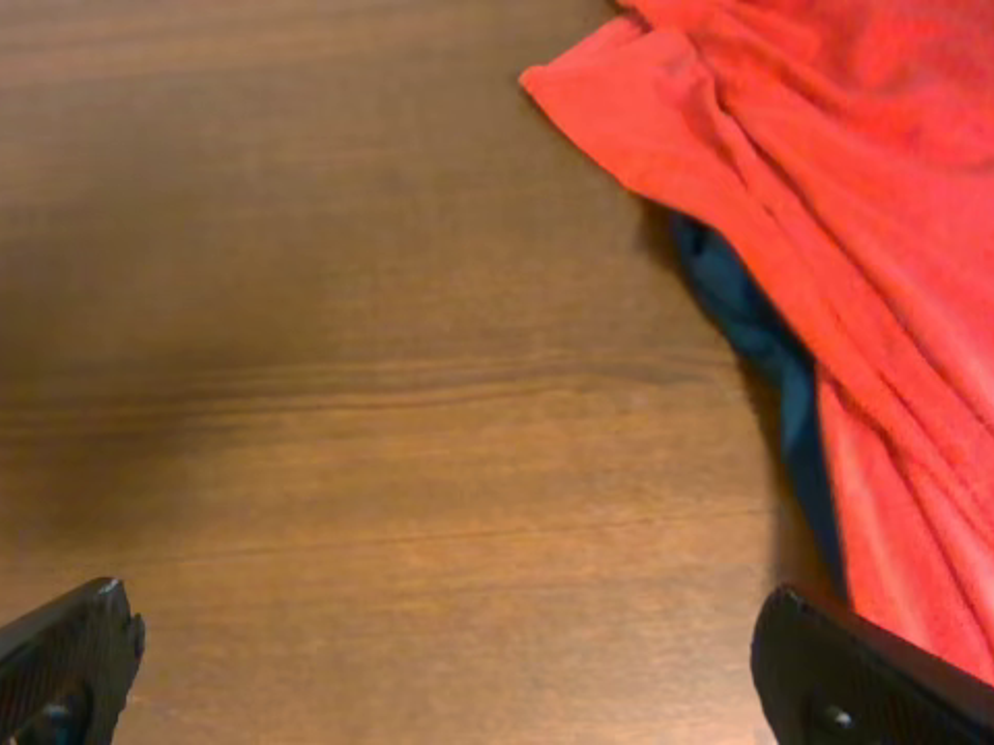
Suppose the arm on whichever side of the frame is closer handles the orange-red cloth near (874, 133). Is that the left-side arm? no
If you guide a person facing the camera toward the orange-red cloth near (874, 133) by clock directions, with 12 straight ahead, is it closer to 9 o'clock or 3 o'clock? 9 o'clock
